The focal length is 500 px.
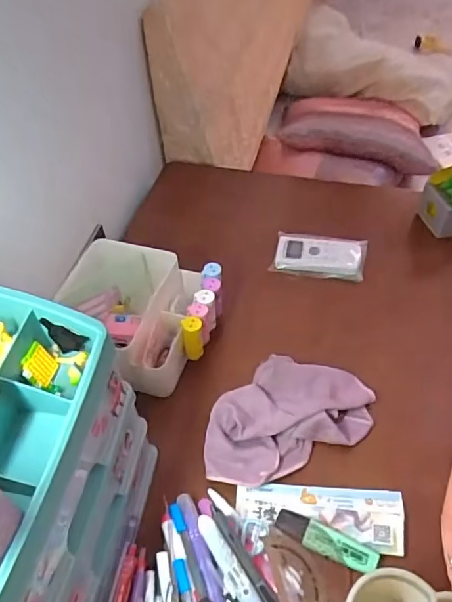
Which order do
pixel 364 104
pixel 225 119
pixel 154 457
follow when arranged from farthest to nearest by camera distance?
pixel 364 104 > pixel 225 119 > pixel 154 457

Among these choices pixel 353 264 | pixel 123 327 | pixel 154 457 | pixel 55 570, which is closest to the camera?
pixel 55 570

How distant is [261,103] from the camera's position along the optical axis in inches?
54.26

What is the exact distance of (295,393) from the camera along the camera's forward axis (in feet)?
1.902

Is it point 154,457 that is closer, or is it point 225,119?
point 154,457

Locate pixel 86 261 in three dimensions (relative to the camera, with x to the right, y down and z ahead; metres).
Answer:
(-0.168, -0.046, 0.614)

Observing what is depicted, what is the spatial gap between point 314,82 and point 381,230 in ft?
3.703

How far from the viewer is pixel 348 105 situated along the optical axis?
1558 mm

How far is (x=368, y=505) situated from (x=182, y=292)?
33.1 centimetres

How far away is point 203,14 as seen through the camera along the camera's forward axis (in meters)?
0.963

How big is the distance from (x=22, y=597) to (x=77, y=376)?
0.149m

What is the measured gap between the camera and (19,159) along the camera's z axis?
0.770 metres

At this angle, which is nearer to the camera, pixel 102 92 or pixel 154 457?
pixel 154 457

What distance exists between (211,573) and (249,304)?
1.163ft

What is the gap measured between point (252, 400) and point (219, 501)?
11.8 centimetres

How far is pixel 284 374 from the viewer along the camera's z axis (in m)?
0.593

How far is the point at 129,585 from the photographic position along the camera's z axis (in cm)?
44.2

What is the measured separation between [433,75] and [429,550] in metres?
1.701

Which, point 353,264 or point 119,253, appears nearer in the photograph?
point 119,253

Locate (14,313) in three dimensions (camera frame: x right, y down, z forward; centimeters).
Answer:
(-16.2, 1.0, 39.0)

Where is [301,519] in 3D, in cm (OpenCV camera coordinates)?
(7.6, 22.3, 49.3)

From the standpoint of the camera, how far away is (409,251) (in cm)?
79.9

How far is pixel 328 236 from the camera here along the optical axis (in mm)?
786
